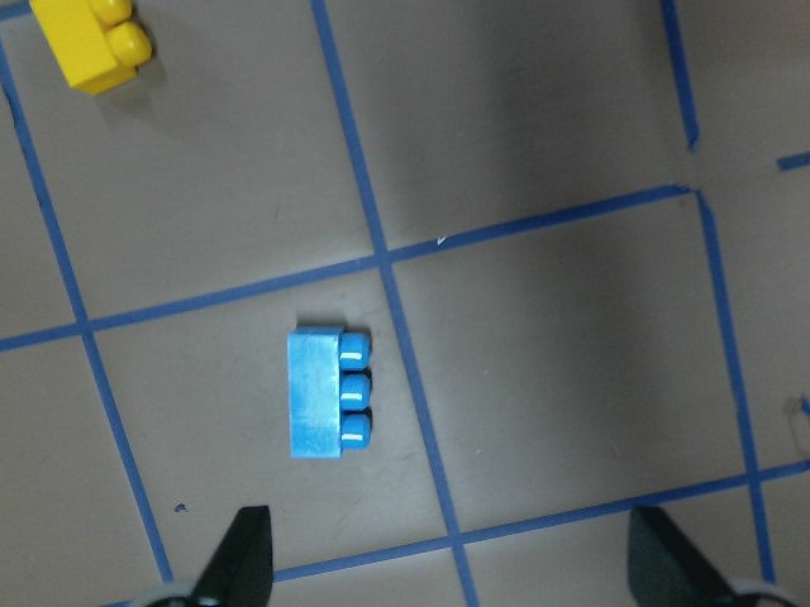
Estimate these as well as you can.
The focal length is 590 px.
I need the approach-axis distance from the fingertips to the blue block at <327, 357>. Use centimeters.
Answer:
Around 26.3 cm to go.
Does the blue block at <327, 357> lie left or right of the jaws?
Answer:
Left, as far as I can tell.
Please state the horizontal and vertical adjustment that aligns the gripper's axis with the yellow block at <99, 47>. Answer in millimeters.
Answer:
It's 227 mm to the left and 206 mm up in the gripper's frame.
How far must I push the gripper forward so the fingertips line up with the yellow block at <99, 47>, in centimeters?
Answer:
That'd be 26.5 cm.
